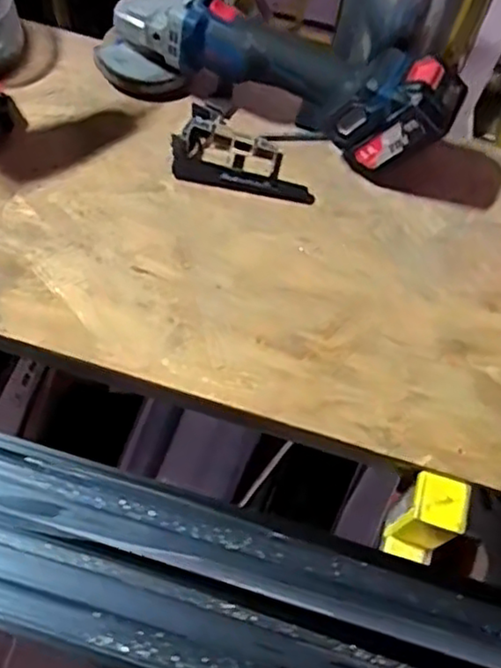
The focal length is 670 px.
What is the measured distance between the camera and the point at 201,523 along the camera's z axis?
523 mm

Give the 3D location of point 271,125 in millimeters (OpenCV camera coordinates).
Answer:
(22, -221, 715)

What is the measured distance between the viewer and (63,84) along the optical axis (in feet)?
2.359

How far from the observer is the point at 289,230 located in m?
0.671

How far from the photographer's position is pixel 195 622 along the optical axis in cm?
49.2

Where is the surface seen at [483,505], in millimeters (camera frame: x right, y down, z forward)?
(513, 377, 1479)

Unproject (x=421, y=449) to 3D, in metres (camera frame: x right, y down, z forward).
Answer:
(0.147, 0.099, 0.580)

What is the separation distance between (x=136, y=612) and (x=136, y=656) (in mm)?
30

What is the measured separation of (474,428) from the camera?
59.5 centimetres

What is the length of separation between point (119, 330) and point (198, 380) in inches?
3.43

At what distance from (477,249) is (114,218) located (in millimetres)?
363

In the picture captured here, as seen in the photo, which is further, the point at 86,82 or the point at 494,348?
the point at 86,82

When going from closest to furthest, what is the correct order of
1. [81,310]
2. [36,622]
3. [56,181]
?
[36,622] → [81,310] → [56,181]

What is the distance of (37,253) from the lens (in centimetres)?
63.7

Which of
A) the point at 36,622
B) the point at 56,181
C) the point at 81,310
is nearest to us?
the point at 36,622

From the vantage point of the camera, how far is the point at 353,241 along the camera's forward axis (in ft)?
2.199

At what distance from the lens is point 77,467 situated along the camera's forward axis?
0.534 metres

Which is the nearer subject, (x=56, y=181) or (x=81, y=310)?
(x=81, y=310)

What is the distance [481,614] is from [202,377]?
29.1 cm

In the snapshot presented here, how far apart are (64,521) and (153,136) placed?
1.309ft

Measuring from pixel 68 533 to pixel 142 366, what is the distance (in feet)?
0.515

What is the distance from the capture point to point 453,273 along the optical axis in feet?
2.147

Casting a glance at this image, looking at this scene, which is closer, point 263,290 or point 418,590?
point 418,590
